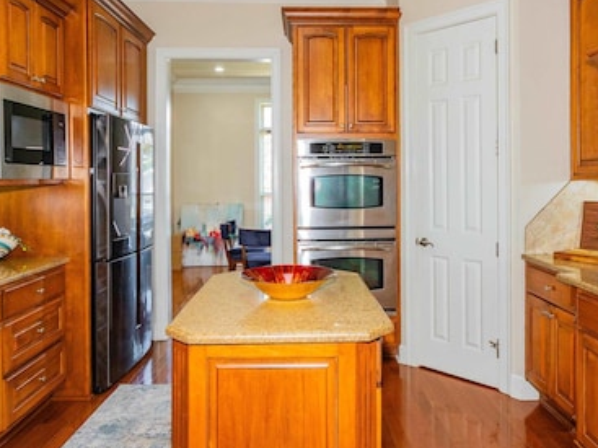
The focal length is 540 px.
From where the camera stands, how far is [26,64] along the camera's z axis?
2.92 metres

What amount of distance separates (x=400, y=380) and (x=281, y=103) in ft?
7.97

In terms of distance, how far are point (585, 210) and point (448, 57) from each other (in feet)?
4.40

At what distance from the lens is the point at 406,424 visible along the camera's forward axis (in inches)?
119

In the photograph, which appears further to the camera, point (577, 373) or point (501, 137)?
point (501, 137)

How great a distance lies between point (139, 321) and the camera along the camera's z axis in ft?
13.6

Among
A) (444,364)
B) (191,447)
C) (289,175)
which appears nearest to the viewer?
(191,447)

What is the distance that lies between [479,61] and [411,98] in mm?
576

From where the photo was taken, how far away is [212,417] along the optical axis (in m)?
1.74

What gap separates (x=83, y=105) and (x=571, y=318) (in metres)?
3.08

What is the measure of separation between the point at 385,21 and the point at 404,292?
2008mm

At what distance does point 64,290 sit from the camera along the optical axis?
3463 mm

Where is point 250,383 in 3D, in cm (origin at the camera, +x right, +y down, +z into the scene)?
(-15, 49, 172)

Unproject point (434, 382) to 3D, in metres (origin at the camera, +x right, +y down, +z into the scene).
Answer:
(0.91, 1.04, 3.60)

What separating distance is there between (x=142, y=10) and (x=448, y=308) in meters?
3.51

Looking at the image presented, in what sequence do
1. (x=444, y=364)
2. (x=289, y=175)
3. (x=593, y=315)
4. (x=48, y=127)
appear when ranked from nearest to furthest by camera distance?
(x=593, y=315) → (x=48, y=127) → (x=444, y=364) → (x=289, y=175)

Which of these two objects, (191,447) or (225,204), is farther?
(225,204)

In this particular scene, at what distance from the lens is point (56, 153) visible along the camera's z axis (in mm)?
3234

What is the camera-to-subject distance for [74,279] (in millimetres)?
3475

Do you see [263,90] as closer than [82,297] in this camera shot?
No

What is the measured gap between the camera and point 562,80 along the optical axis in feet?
10.4

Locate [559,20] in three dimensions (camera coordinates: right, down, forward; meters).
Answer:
(1.62, -1.26, 3.14)

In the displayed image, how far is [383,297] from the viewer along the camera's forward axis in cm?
402
